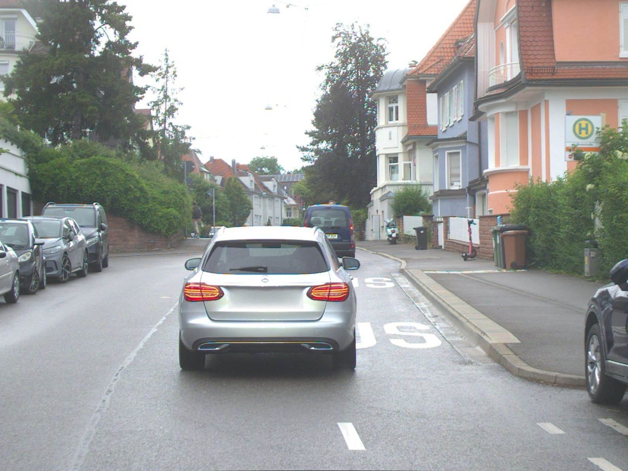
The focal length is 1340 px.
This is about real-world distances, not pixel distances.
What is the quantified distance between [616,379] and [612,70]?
32.4 meters

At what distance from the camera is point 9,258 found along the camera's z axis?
2301 centimetres

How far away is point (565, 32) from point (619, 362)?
109 ft

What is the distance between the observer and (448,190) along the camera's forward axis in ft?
197

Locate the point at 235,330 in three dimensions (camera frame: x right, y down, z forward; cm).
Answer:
(-71, 86, 1223)

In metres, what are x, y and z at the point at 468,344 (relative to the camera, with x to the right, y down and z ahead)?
(1.89, 1.33, 16.45)

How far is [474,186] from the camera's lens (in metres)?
57.9

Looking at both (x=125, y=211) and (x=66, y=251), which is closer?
(x=66, y=251)

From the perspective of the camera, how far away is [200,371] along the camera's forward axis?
12527 mm

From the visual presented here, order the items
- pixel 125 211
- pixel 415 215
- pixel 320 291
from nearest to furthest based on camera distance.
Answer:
pixel 320 291
pixel 125 211
pixel 415 215

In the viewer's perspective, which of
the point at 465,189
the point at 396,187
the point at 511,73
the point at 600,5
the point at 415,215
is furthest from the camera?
the point at 396,187

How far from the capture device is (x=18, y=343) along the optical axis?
1694 cm

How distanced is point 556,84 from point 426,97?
3077 cm

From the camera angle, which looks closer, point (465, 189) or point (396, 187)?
point (465, 189)

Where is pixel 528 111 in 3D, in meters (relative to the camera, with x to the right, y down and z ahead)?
(7.20, -4.13, 45.04)

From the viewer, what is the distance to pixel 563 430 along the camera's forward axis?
32.2ft

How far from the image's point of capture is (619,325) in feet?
34.7

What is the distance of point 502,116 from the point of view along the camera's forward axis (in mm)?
47158

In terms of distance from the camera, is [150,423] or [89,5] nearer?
[150,423]

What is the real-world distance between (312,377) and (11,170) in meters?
36.0

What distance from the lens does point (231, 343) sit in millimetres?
12225

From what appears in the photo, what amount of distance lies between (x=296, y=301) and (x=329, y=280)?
354mm

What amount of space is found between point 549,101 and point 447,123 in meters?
28.8
